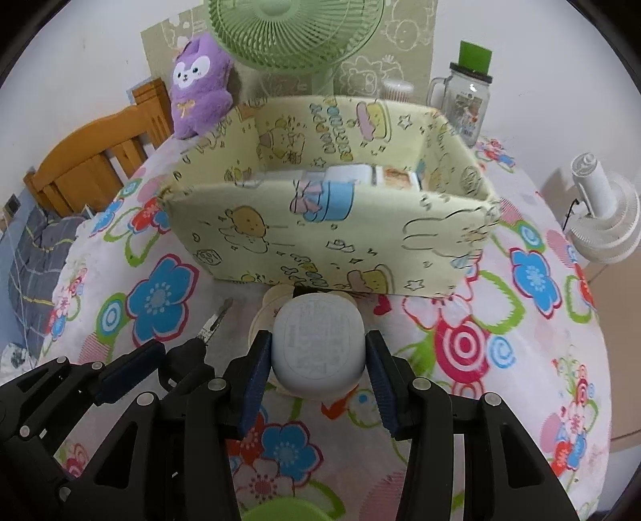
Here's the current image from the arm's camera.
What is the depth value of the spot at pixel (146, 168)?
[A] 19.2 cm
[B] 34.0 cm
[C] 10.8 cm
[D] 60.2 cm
B
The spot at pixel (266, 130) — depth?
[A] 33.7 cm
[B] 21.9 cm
B
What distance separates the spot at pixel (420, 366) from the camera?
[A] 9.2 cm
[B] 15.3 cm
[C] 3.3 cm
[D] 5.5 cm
B
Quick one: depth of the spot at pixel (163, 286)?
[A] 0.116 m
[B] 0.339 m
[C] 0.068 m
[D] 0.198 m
D
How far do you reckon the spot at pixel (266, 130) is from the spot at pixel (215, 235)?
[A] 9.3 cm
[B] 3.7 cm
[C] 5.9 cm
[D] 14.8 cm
D
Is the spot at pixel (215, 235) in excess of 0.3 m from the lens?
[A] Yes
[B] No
B
